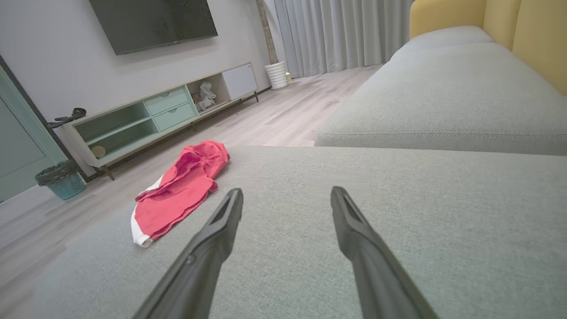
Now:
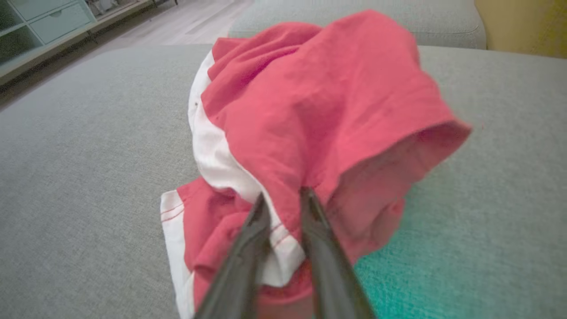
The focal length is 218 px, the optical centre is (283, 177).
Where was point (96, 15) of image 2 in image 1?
[199, 110]
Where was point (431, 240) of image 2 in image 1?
out of view
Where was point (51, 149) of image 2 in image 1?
hidden
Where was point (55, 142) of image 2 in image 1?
hidden
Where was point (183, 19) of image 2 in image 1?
[263, 113]
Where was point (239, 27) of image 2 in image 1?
[330, 129]
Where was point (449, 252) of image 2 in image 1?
out of view
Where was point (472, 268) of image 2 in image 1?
out of view
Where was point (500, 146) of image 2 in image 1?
out of view
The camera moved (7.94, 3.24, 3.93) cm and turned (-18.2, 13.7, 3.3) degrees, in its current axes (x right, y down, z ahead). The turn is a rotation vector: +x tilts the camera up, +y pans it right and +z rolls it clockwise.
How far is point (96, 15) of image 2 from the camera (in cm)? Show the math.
Same point in image 1: (199, 110)
Lens distortion: too large to triangulate
Depth by eye ~ 180.7 cm
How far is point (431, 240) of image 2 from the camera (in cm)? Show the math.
Same point in image 1: out of view, so can't triangulate
Depth by eye ~ 10.8 cm
